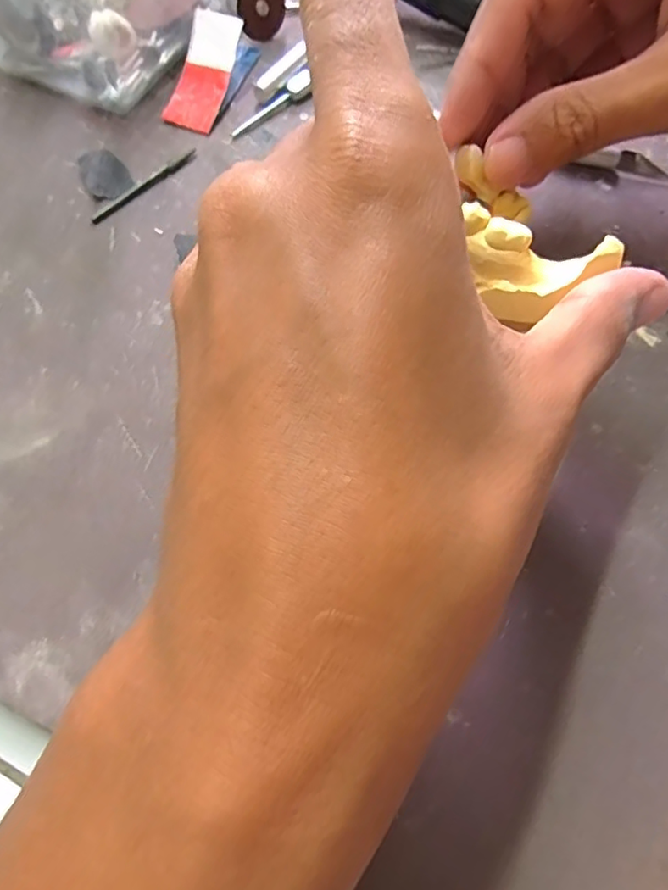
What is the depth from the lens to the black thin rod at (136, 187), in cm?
20.8
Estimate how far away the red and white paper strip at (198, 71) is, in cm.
22.1
